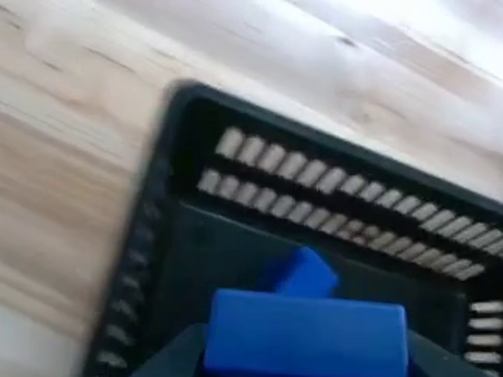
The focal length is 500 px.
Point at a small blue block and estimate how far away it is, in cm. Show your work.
Pixel: (300, 276)
Edges: (272, 269), (335, 274)
Size in pixels = √((335 - 272)² + (274 - 269)²) = 63 px
Real size ≈ 2.2 cm
Distance from the camera = focal length · real size / size in pixels = 500 · 2.2 / 63 = 17.5 cm
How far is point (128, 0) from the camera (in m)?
0.196
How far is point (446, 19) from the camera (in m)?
0.245
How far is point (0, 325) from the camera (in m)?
0.160
